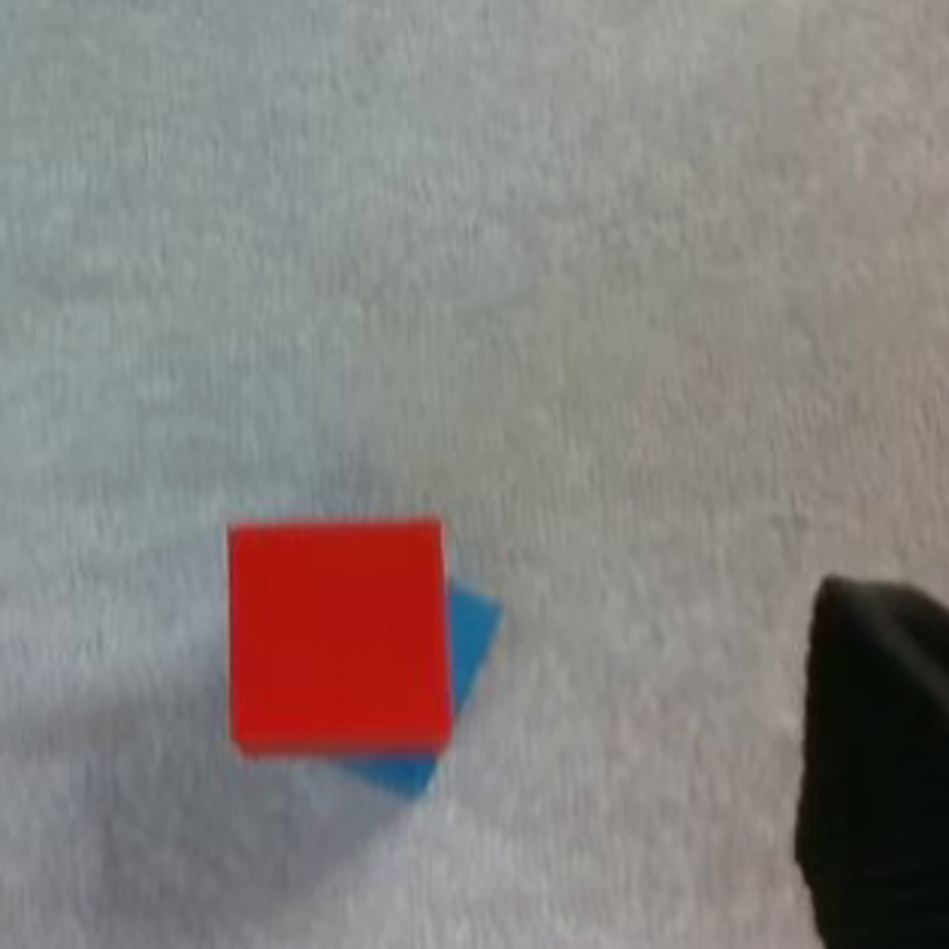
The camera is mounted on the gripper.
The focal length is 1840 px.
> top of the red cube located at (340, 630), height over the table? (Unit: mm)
74 millimetres
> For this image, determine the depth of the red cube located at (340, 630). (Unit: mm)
324 millimetres
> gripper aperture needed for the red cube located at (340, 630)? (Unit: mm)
38 millimetres
